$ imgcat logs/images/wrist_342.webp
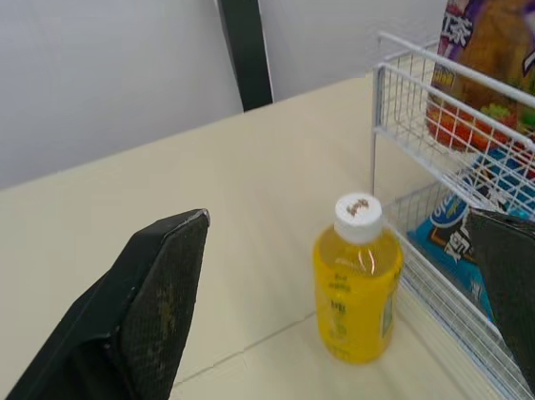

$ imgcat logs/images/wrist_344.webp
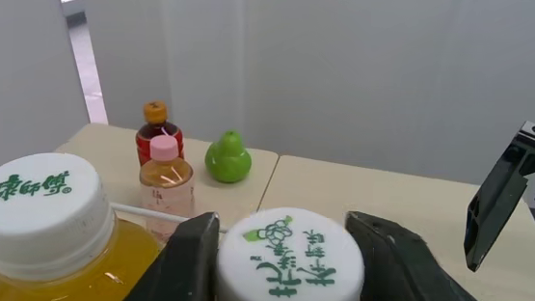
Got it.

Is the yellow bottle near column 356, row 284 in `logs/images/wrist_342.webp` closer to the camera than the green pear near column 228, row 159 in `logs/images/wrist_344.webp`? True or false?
True.

